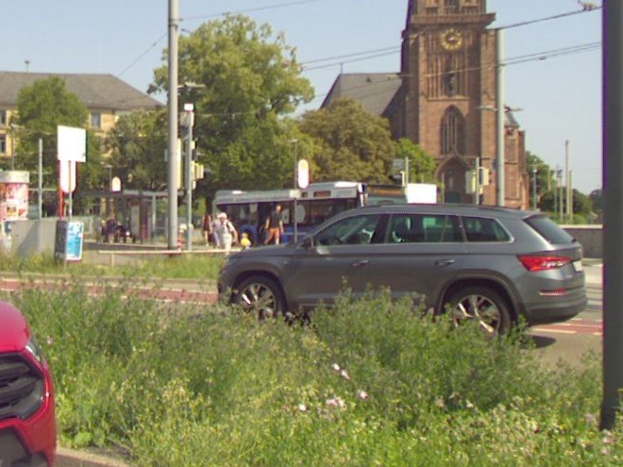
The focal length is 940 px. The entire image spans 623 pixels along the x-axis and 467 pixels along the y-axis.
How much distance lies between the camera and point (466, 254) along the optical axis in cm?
1177

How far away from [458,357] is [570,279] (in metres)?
4.81

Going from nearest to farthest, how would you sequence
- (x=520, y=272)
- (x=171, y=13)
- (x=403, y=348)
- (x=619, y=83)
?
(x=619, y=83) < (x=403, y=348) < (x=520, y=272) < (x=171, y=13)

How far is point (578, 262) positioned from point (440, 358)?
4127 millimetres

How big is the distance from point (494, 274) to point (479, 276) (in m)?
0.18

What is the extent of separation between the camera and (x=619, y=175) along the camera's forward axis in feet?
18.9

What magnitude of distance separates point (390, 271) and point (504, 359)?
209 inches

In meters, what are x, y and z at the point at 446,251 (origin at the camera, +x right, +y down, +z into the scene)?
(1.52, 0.20, 11.95)

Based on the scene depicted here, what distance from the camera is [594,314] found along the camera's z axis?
11395 millimetres

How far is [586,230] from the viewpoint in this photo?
11.5 m

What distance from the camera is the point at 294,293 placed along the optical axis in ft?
41.5

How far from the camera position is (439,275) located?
11.9 metres

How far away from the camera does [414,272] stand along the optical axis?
1197cm

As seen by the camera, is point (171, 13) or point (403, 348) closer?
point (403, 348)

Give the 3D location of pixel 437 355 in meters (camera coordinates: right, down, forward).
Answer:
(0.82, 0.82, 6.98)

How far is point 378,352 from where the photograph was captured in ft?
23.9

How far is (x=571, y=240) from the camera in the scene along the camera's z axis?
1155 cm

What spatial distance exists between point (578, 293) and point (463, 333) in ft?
13.3

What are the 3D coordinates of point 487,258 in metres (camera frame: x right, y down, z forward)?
(1.93, 0.27, 11.72)

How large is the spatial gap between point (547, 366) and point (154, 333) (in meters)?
2.74

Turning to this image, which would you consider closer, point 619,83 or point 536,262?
point 619,83

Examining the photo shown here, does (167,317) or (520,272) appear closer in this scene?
(167,317)

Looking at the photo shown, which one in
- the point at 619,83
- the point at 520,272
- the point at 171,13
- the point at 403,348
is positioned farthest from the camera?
the point at 171,13
